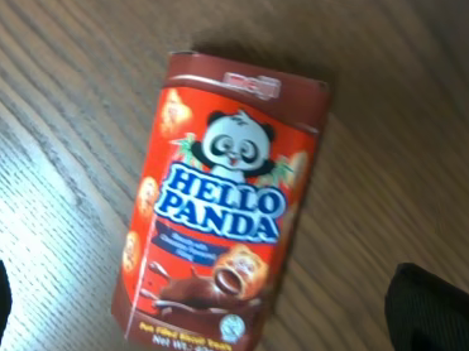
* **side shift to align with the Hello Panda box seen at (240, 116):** 2.1 centimeters right
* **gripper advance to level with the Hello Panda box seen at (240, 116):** 10.2 centimeters
